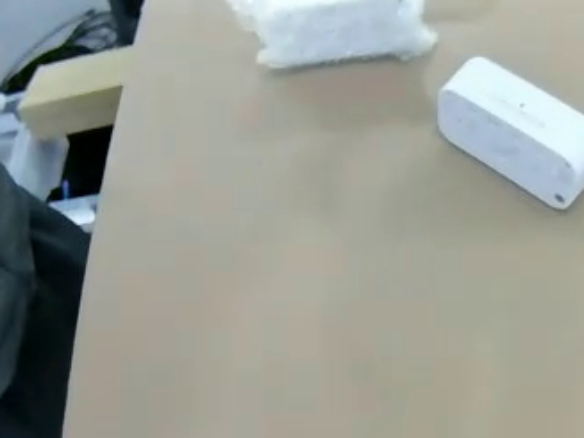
Operator: Guess how far the point at (270, 111) is from the lens.
a. 615 mm b. 931 mm
Robot: a
Operator: Along the viewing direction, how far away is the point at (438, 79)?
a. 1021 mm b. 606 mm c. 360 mm d. 1721 mm
Robot: b
Operator: I want to know how far the point at (154, 297) is from the camera.
a. 1148 mm b. 2505 mm c. 526 mm
Robot: c
Operator: Nearer to camera: the point at (309, 340), or the point at (256, 131)?
a. the point at (256, 131) b. the point at (309, 340)
Robot: b
Operator: I want the one farther from the camera, the point at (324, 67) or the point at (345, 285).
a. the point at (324, 67) b. the point at (345, 285)
Robot: a
